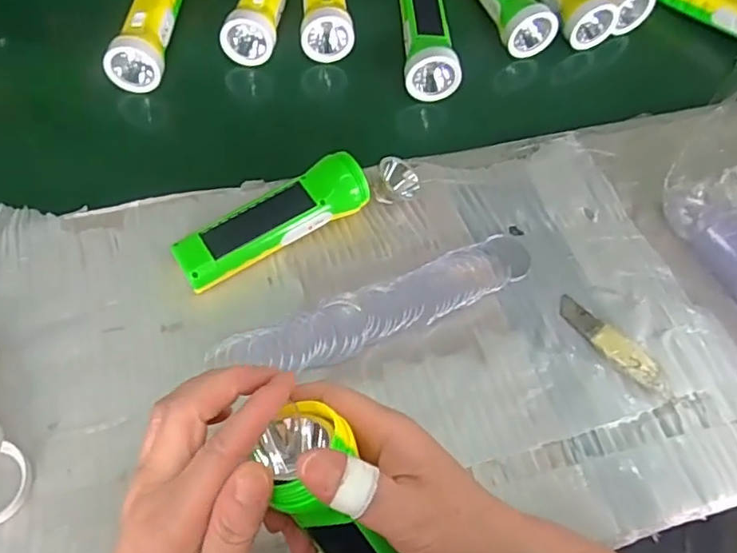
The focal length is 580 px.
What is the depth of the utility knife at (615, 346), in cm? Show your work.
Edge pixels: (559, 310), (671, 393)
Physical span across the line of sight ~ 11.3 cm
Apparent span = sqrt((671 - 559)**2 + (393 - 310)**2) = 139 px
Distance from the camera = focal length * physical span / apparent span = 580 * 11.3 / 139 = 47.2 cm
